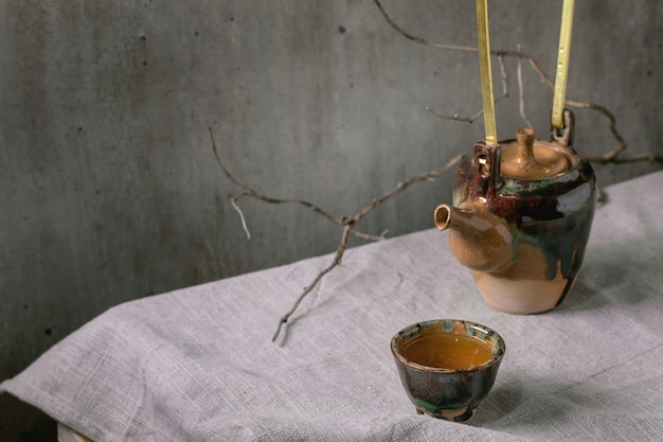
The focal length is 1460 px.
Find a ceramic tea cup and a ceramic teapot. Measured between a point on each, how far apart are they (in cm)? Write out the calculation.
Ceramic tea cup: at (447, 366), depth ≈ 108.3 cm
Ceramic teapot: at (521, 219), depth ≈ 113.6 cm
Offset across the image ≈ 12.5 cm
Depth offset = 113.6 - 108.3 = 5.3 cm
Distance = √(offset across the image² + depth offset²) = √(12.5² + 5.3²) = 13.6 cm
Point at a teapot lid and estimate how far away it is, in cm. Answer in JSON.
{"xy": [534, 157], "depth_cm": 117.0}
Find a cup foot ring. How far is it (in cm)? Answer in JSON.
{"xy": [449, 414], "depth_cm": 105.2}
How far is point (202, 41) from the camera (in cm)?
133.8
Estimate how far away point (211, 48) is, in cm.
134.4
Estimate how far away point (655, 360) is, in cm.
113.2
